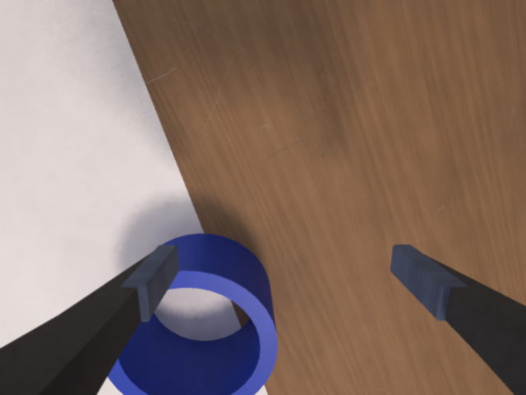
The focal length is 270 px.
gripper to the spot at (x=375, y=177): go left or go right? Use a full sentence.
Relative to my fingers, the spot at (x=375, y=177) is on my right.

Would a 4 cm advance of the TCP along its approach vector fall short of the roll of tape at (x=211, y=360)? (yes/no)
Yes.

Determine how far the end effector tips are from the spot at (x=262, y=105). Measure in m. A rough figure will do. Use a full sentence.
The straight-line distance between the gripper tips and the spot at (x=262, y=105) is 0.09 m.

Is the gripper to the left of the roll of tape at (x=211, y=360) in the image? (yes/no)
No.

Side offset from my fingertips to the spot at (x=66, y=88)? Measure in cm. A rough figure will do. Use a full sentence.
The lateral shift required before the jaws line up with the spot at (x=66, y=88) is 12 cm to the left.

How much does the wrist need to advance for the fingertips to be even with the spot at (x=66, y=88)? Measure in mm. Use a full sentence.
Projected onto the approach axis, the distance from the fingertips to the spot at (x=66, y=88) comes to 62 mm.

